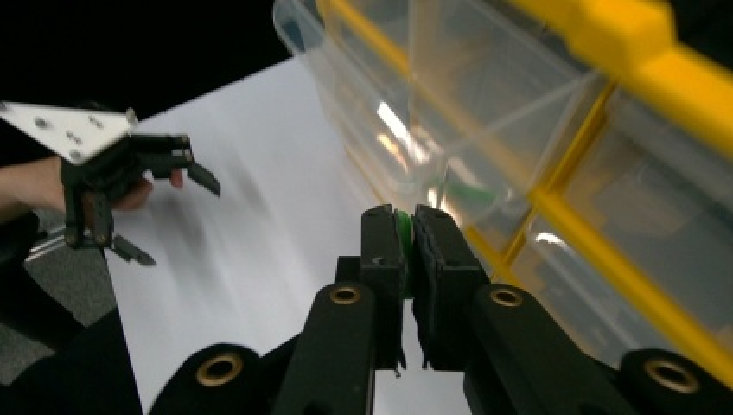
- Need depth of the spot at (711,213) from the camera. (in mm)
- Roughly 132mm.
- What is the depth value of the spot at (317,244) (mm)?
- 435mm or so.
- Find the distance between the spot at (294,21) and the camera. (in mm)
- About 171mm from the camera.
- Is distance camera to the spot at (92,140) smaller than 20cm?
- No.
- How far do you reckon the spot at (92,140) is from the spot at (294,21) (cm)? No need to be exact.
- It's about 25cm.
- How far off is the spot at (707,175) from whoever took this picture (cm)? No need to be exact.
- I'd estimate 12cm.
